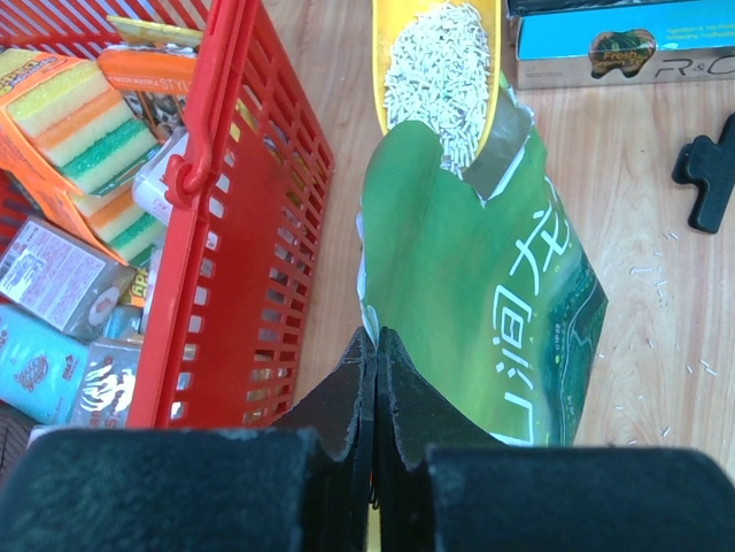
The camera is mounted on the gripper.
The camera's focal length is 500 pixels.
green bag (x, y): [482, 299]
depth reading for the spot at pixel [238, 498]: 1.2 in
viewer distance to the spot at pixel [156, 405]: 8.9 in
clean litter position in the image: [442, 69]
